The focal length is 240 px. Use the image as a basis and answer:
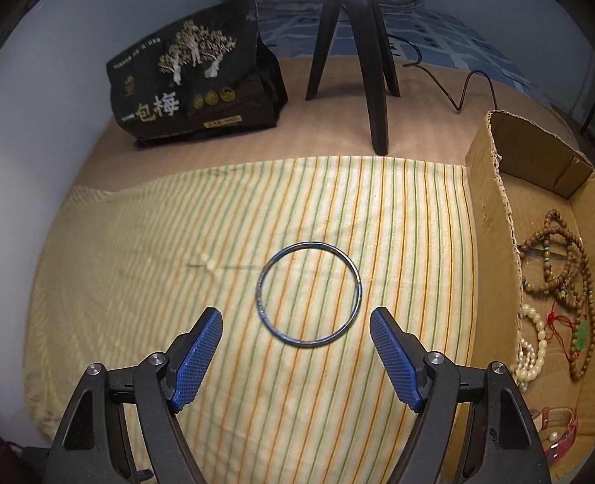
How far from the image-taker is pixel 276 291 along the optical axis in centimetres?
15.5

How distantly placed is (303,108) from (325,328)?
0.757ft

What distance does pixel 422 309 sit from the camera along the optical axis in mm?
131

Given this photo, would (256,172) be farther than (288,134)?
No

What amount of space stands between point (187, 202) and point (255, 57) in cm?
15.2

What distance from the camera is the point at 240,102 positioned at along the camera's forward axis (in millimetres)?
205

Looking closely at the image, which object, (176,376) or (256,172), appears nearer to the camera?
(176,376)

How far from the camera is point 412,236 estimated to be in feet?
0.501

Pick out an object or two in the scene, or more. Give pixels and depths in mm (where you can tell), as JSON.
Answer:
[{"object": "thin dark bangle", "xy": [309, 292]}, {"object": "black snack bag", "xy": [193, 94], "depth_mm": 202}, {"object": "red strap", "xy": [560, 435]}, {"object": "cardboard box", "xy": [491, 206], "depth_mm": 105}, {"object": "black tripod", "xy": [372, 68], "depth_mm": 151}]

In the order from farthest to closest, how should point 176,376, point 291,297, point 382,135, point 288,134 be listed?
point 288,134 > point 382,135 > point 291,297 > point 176,376

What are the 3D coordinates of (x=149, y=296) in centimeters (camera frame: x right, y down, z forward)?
(-12.6, 4.6, 17.1)

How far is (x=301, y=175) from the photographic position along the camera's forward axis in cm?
19.1

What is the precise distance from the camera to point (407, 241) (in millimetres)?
152

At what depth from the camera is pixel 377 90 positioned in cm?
16.5

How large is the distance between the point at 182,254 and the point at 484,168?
0.236 m

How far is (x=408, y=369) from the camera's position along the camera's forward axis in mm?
67

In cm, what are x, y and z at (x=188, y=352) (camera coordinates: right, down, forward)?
(-4.0, 4.1, 7.5)

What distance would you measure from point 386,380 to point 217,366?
110 mm
